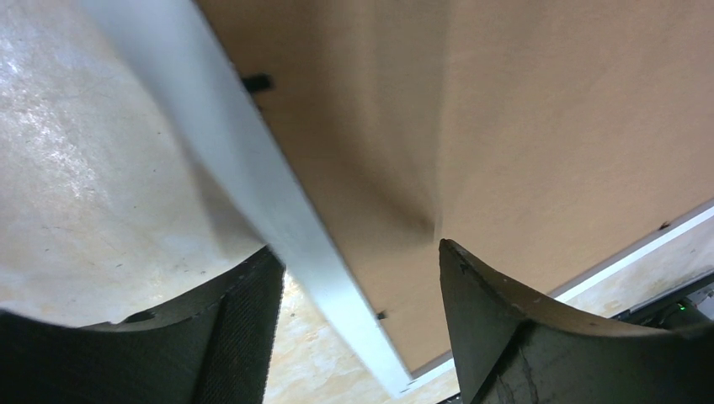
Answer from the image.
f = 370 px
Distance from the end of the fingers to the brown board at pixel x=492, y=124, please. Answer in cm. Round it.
The gap is 7 centimeters.

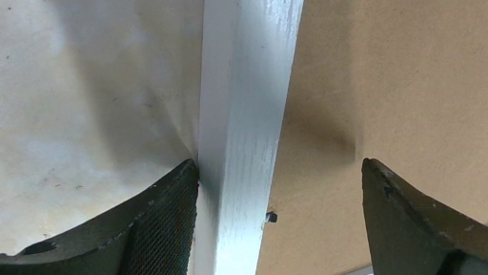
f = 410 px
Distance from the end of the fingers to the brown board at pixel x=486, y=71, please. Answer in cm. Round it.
The gap is 9 centimeters.

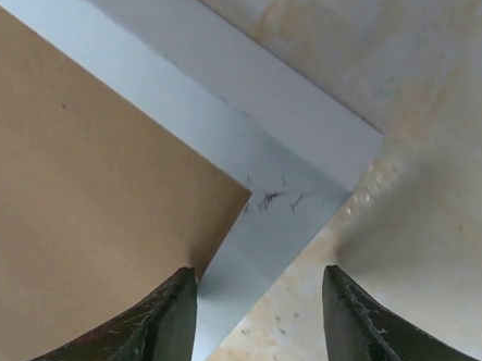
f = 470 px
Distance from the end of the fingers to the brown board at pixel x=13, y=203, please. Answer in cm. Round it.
The gap is 13 centimeters.

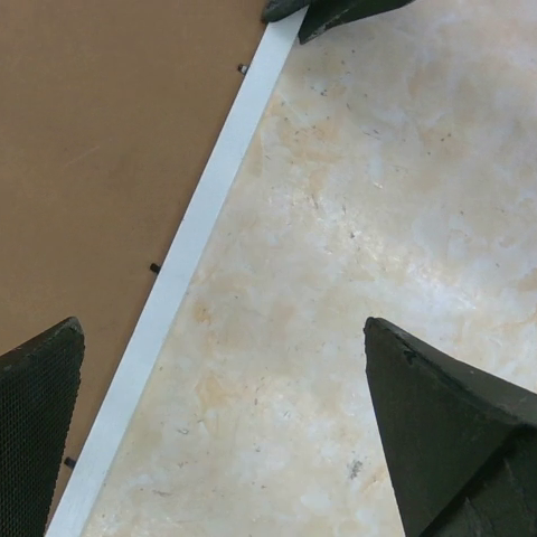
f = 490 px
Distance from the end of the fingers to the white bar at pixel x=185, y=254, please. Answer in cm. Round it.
The gap is 15 centimeters.

